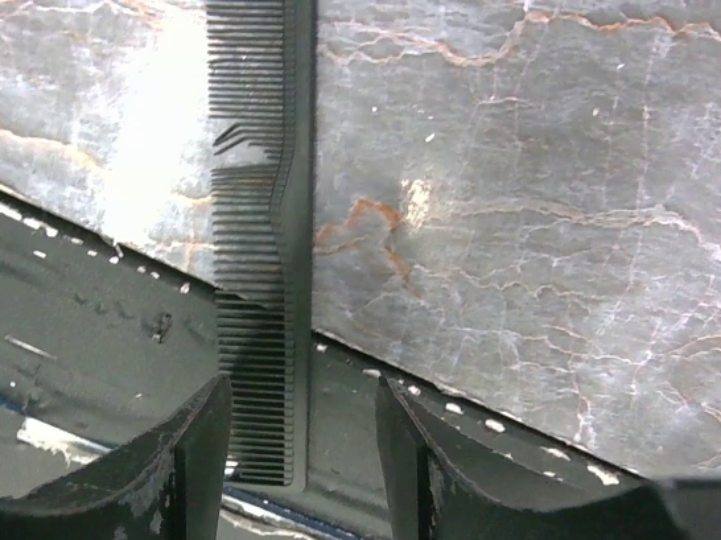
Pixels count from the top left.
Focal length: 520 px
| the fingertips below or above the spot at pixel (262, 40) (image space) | Below. |
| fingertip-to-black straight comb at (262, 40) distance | 9.4 cm. |
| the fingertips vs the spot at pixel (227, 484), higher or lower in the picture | Higher. |
